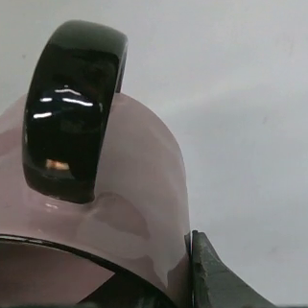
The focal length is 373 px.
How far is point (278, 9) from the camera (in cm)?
29.9
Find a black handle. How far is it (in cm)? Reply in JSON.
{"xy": [69, 107], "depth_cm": 6.8}
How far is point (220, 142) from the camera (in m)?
0.390
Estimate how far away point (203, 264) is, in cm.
10.3
